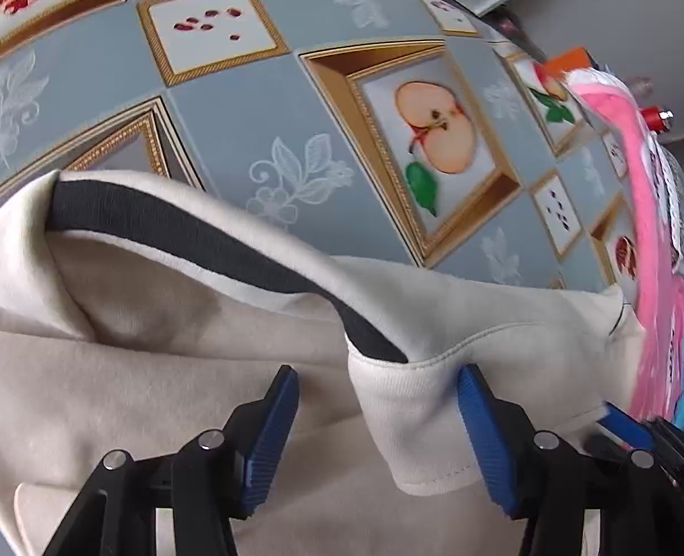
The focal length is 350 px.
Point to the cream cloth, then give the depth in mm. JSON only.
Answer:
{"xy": [414, 417], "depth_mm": 121}

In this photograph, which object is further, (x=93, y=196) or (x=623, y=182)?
(x=623, y=182)

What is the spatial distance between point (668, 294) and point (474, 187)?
1.439 feet

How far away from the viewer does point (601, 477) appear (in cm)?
5.8

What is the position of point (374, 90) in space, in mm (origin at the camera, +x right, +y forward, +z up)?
(16, 175, 106)

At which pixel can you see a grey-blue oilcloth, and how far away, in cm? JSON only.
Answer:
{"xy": [274, 79], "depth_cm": 14.7}

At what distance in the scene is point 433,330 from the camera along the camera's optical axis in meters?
0.118

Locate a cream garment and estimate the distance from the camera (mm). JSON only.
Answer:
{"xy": [161, 361], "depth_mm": 98}

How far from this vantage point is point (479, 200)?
0.205 meters

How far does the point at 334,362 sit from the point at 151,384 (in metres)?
0.071

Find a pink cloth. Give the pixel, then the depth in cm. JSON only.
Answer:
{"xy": [650, 225], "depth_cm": 35.6}

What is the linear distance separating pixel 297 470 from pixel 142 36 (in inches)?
8.18

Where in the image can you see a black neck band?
(195, 231)

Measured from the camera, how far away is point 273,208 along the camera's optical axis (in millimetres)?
142

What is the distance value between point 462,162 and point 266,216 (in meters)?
0.133

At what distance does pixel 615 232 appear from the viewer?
0.968 ft

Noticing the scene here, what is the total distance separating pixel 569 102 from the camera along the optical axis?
0.291 metres

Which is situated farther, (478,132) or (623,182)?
(623,182)

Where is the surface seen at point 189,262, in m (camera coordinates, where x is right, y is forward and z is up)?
(-0.048, 0.101, 0.005)

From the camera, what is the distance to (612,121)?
1.283 ft

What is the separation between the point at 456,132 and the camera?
0.669ft

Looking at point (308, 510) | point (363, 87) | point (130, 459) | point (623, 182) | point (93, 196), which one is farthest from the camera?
point (623, 182)
